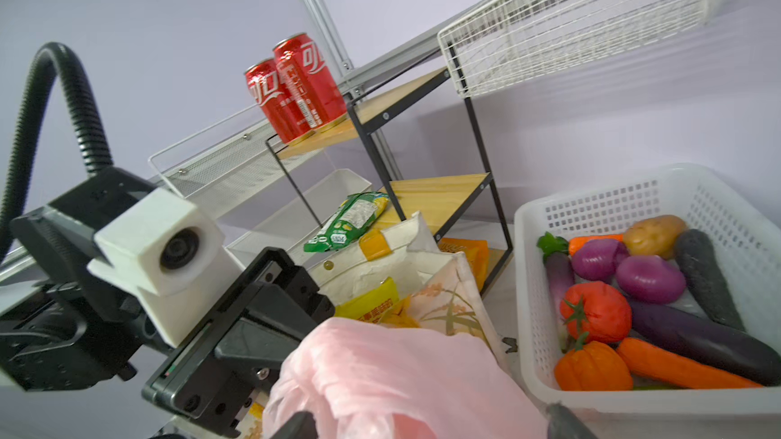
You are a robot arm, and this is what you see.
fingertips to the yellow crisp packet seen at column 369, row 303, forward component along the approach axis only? 24.6 cm
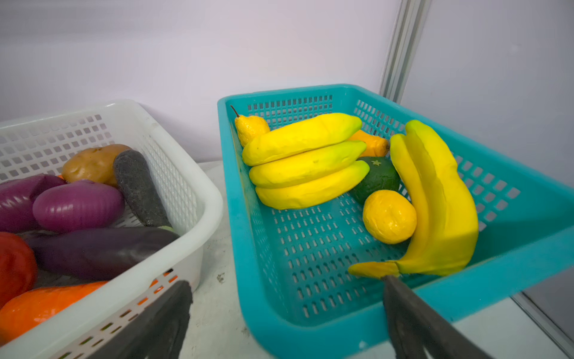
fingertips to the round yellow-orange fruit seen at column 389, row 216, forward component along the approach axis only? 11.2 cm
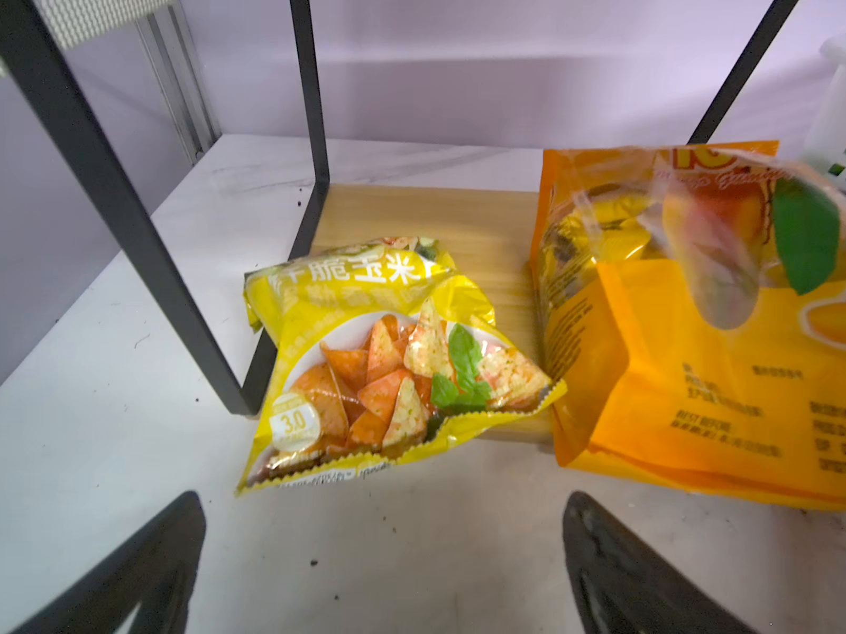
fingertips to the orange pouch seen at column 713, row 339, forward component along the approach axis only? 4.5 cm
